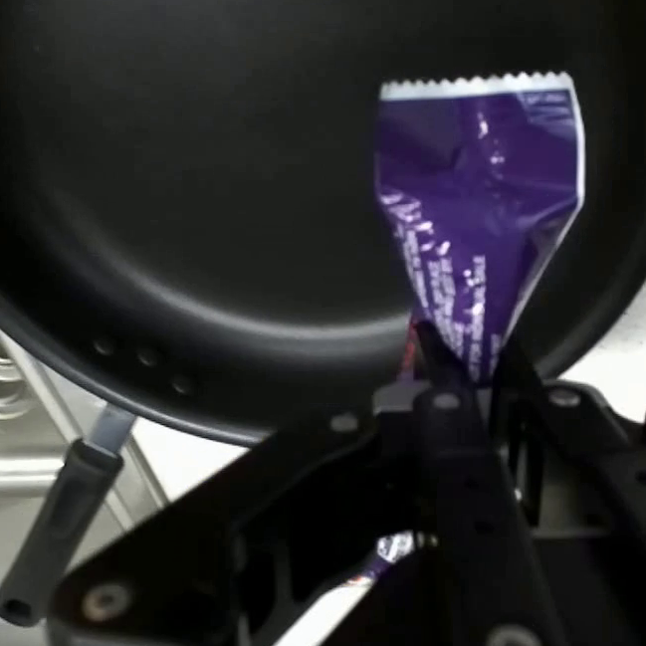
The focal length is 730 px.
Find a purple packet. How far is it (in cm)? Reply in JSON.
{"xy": [479, 171], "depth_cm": 14.8}
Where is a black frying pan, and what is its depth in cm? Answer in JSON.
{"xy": [206, 139], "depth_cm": 30.2}
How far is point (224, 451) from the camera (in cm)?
42.9
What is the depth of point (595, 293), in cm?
26.4
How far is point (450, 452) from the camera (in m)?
0.11
